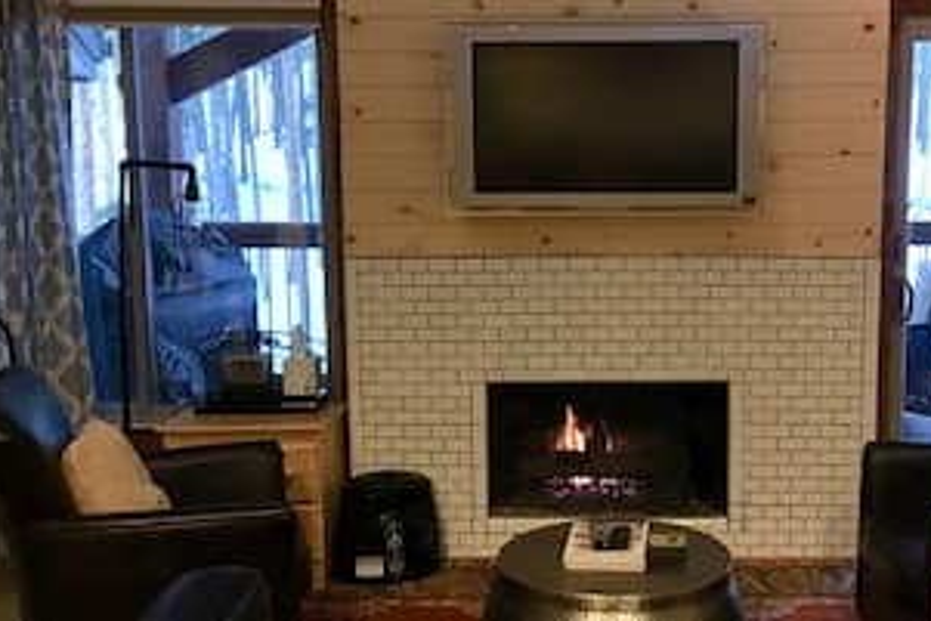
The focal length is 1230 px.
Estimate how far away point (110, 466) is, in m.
3.141
